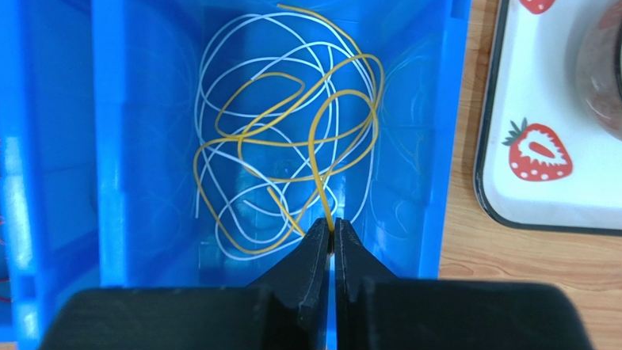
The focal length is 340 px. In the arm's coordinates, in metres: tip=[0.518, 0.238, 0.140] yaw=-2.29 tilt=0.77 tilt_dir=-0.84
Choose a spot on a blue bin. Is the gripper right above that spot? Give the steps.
Blue bin: at (45, 77)
Spot straight below the gripper: (313, 192)
Gap right in the image ≈ -0.119 m
Gap up in the image ≈ 0.065 m
Image right, in the arm's axes = (cos(yaw), sin(yaw)) = (cos(-2.29), sin(-2.29)) = (-0.659, -0.752)
Image up, in the arm's axes = (-sin(yaw), cos(yaw)) = (0.752, -0.659)
Move = gap right * image right + gap up * image up = -0.119 * (-0.659, -0.752) + 0.065 * (0.752, -0.659) = (0.127, 0.047) m
Target = tip + move = (0.518, 0.238) + (0.127, 0.047) = (0.645, 0.285) m
Distance to move = sqrt(0.127^2 + 0.047^2) = 0.135 m
Lined up (within 0.02 m)? 0.135 >= 0.02, so no
